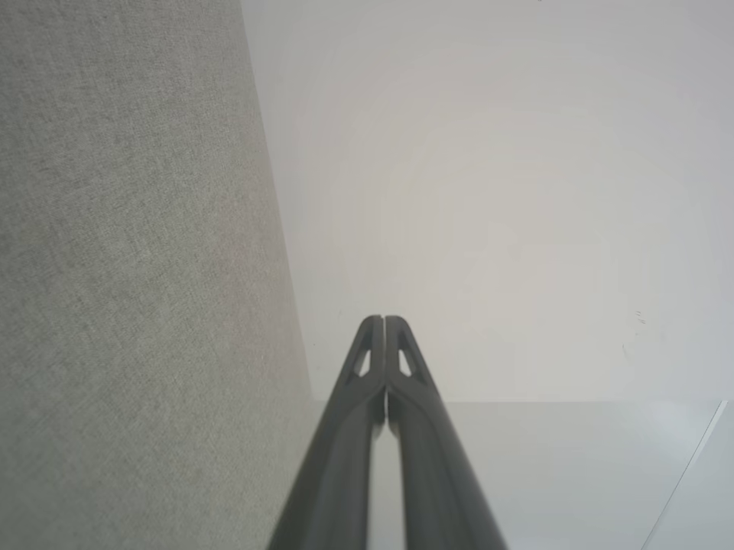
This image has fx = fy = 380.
What's the distance from my viewpoint to the spot at pixel (x=92, y=68), in cm? Tell me briefly.
Close to 16.7 cm.

I want the one farther from the camera, the spot at pixel (x=158, y=221) or the spot at pixel (x=30, y=396). Tell me briefly.
The spot at pixel (x=158, y=221) is the farther one.

More than 29 cm between the camera and the spot at pixel (x=61, y=167)?
no

Is the spot at pixel (x=27, y=237) more than 20 cm from where the picture was taken?
no

What's the 3D distance the spot at pixel (x=30, y=396) to the spot at pixel (x=24, y=257), in cm? Tell me briefly.
Best guess: 5.2 cm.

The spot at pixel (x=24, y=257): more than 6.9 cm from the lens or not?
yes

camera to the spot at pixel (x=84, y=132) distance pls
[cm] Tell me briefly.
It's 16.3 cm away.

